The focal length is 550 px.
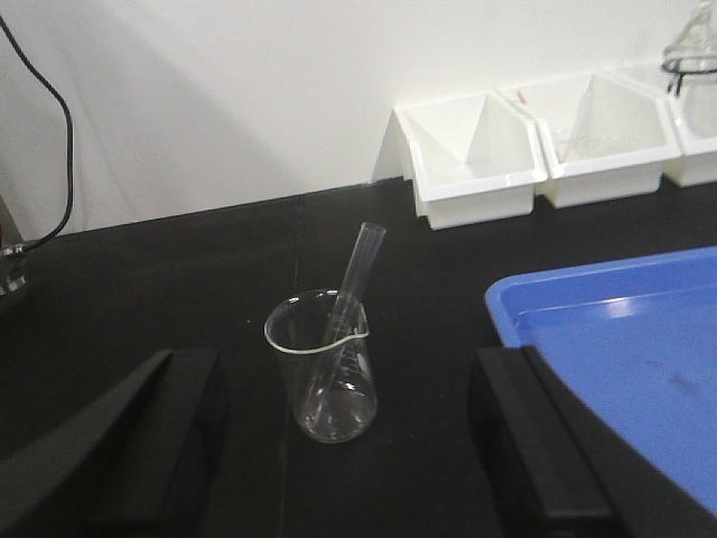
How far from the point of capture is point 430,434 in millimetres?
428

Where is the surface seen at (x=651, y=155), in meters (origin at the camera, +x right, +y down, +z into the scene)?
(0.355, -0.106, 0.658)

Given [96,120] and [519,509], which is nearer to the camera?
[519,509]

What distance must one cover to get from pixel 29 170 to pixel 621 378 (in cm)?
85.6

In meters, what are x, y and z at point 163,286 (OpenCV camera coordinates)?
(-0.238, 0.053, 0.709)

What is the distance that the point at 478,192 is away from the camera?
667 millimetres

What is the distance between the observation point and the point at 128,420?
0.288 feet

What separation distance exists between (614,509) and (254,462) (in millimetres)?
405

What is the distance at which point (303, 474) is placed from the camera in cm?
41.6

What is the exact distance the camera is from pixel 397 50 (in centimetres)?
80.7

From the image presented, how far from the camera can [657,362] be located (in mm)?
449

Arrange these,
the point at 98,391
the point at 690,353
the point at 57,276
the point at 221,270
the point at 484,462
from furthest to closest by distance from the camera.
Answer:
the point at 57,276
the point at 221,270
the point at 98,391
the point at 690,353
the point at 484,462

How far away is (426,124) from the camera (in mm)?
849

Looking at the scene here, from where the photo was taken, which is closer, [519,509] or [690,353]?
[519,509]

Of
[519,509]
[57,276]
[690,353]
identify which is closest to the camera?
[519,509]

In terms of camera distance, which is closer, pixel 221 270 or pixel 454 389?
pixel 454 389

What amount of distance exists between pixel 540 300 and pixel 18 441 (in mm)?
496

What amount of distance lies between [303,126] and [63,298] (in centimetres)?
41.5

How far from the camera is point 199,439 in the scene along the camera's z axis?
3.68 inches

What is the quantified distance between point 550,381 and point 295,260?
622 mm

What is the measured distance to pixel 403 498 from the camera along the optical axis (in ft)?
1.262

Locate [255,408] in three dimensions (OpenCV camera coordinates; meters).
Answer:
(-0.082, 0.143, 0.486)

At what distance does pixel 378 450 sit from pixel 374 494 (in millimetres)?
38
